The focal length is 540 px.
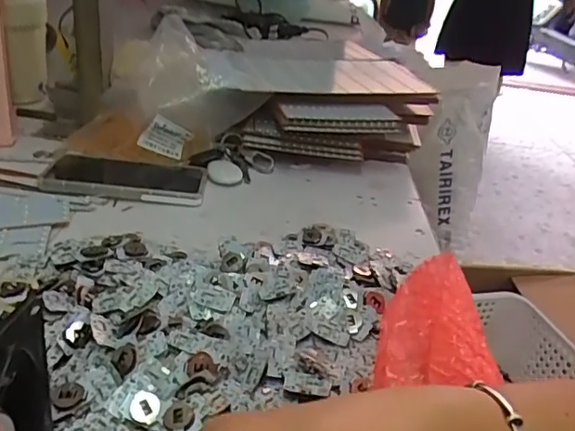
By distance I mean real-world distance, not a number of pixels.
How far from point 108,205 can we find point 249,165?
0.603ft

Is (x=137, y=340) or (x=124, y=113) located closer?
(x=137, y=340)

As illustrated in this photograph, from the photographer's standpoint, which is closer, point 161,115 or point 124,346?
point 124,346

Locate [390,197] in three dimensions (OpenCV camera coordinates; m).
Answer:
(0.124, -0.022, 0.642)

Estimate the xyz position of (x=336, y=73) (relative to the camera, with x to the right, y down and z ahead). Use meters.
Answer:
(0.065, -0.189, 0.718)

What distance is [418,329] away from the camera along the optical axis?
383 millimetres

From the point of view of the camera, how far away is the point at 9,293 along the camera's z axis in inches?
15.61

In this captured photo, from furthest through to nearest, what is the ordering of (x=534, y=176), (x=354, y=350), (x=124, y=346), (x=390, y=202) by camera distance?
(x=534, y=176), (x=390, y=202), (x=354, y=350), (x=124, y=346)

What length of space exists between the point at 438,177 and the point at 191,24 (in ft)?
2.860

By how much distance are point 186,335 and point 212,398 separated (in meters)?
0.053

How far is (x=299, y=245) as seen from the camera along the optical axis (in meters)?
0.497

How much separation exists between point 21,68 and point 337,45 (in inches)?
25.74

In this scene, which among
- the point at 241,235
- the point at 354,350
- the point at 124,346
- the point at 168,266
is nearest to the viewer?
the point at 124,346

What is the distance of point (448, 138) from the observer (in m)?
1.513

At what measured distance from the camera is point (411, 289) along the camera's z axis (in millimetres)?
414

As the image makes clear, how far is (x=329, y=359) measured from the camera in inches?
15.06

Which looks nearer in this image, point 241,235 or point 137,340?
point 137,340

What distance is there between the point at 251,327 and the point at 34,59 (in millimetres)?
535

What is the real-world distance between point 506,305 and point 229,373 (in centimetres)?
55.9

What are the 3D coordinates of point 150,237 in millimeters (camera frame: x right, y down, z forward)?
(-127, 20, 498)

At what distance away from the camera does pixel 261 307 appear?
1.316ft

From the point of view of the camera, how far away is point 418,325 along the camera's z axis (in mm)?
384

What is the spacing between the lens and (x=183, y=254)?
45.8 centimetres
